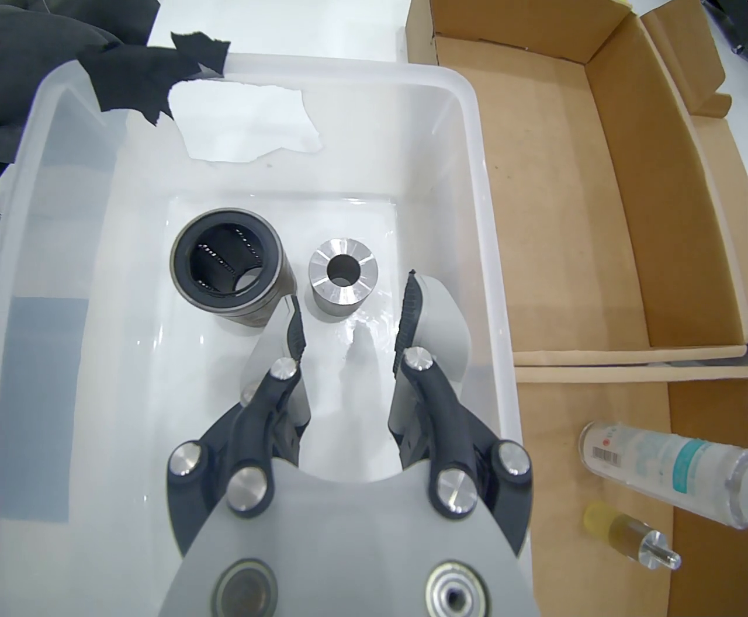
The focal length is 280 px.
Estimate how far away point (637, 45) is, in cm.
22.4
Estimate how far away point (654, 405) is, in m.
0.21
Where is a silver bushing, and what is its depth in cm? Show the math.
Location: (343, 276)
Edge pixels: (316, 250), (365, 299)
Size in the image = sqrt((365 - 316)**2 + (299 - 250)**2) = 69 px
Physical size ~ 3.9 cm
Distance from the camera = focal length * physical size / size in the image = 280 * 3.9 / 69 = 15.8 cm
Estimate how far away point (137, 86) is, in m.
0.12
